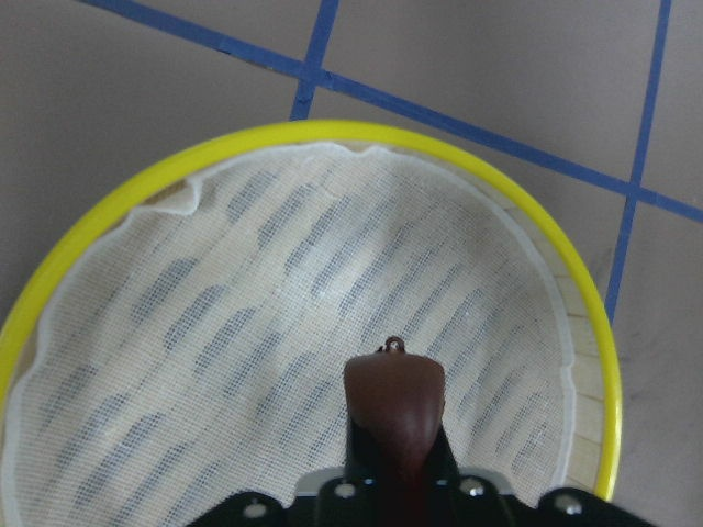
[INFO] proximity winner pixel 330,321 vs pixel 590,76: pixel 330,321
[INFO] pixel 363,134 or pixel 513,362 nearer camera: pixel 363,134
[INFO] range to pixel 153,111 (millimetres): 262
